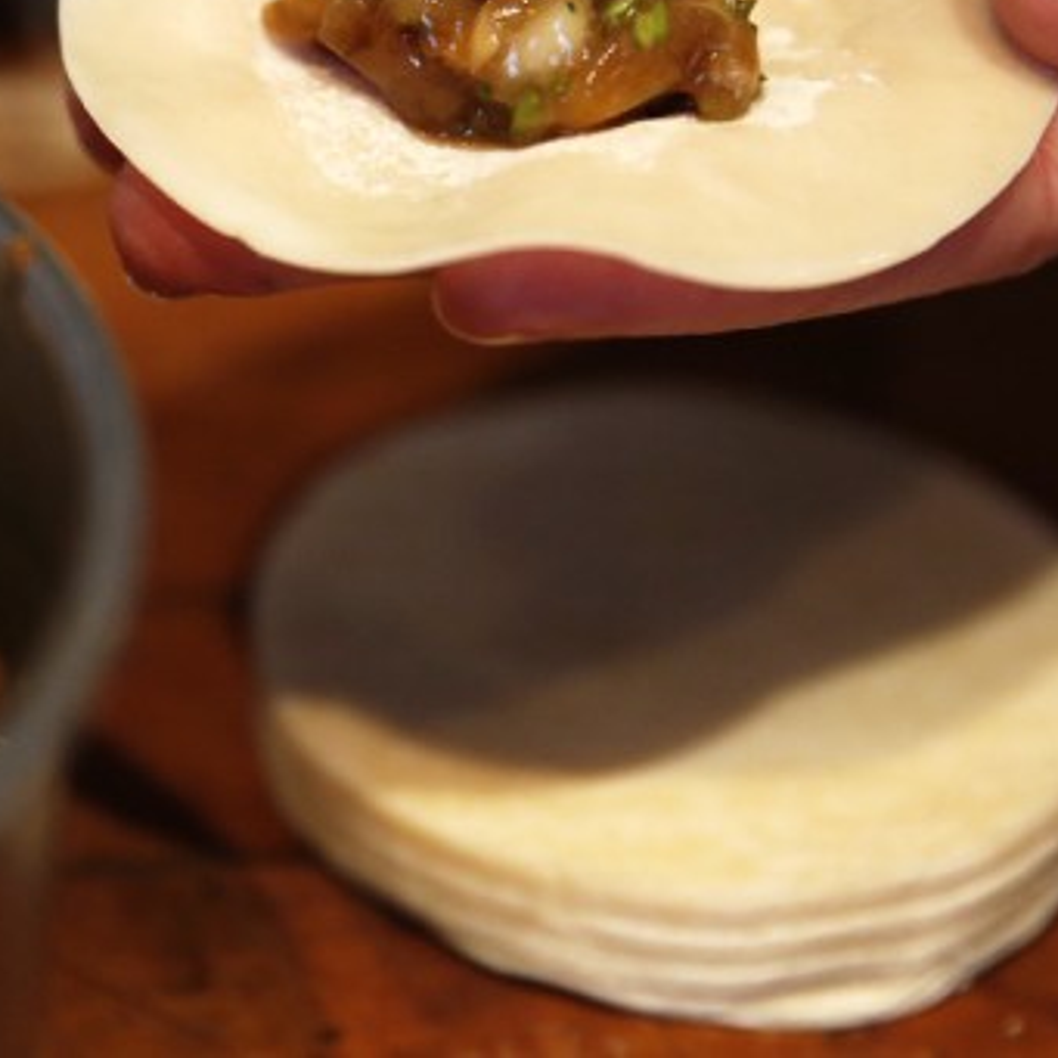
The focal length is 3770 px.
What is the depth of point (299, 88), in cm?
33.4
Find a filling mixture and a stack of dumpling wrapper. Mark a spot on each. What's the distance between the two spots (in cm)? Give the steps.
Filling mixture: pixel (525, 13), depth ≈ 32.1 cm
Stack of dumpling wrapper: pixel (696, 702), depth ≈ 37.4 cm
Gap in the image plane ≈ 6.8 cm
Depth gap = 37.4 - 32.1 = 5.3 cm
Total distance = √(gap in the image plane² + depth gap²) = √(6.8² + 5.3²) = 8.6 cm
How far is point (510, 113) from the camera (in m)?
0.323
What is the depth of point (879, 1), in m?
0.345
